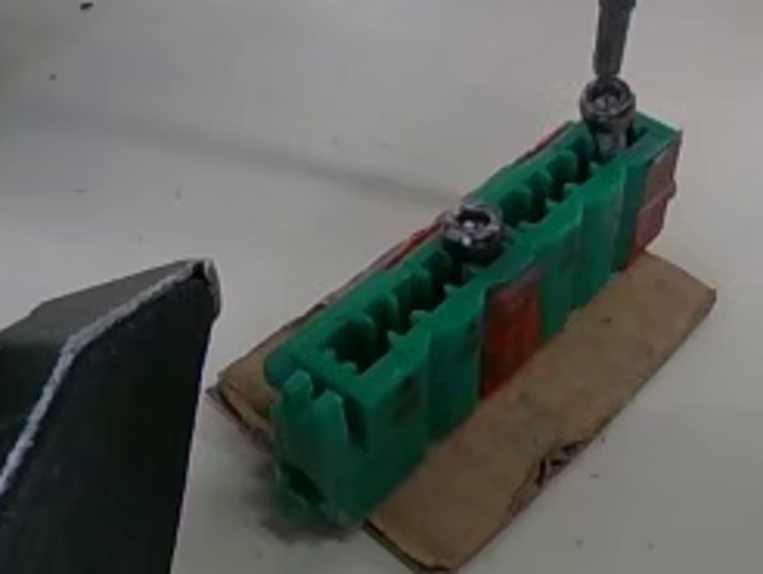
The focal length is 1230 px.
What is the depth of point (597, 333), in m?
0.117
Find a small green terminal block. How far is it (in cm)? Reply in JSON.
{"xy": [429, 330], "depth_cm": 9.9}
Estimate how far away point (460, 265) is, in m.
0.105
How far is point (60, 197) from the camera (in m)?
0.127
